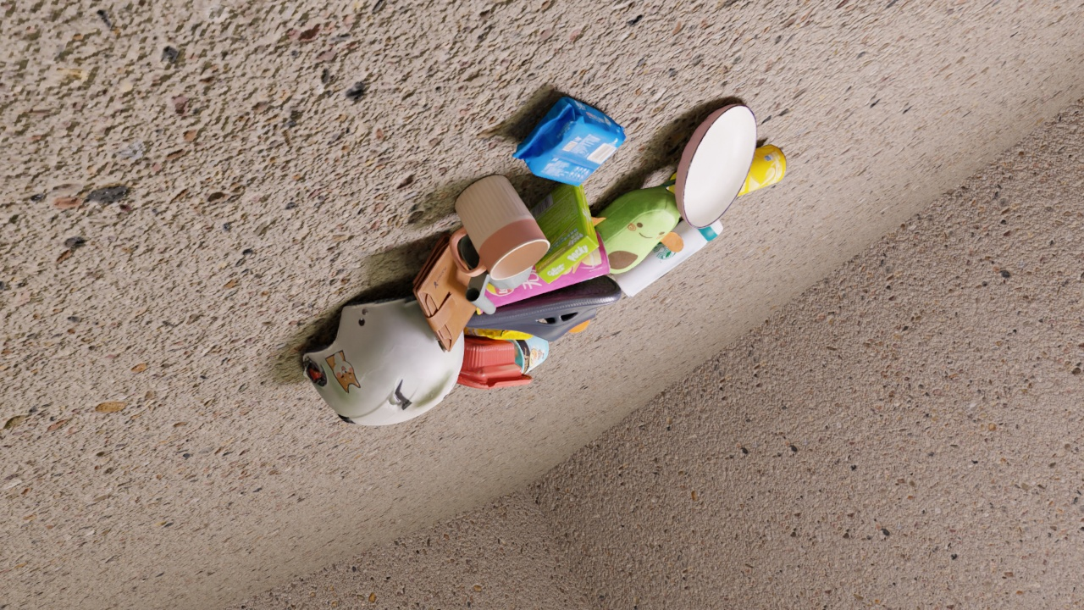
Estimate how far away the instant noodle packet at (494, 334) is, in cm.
135.2
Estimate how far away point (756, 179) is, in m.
1.265
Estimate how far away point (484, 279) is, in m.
1.035
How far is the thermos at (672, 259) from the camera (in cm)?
149.5
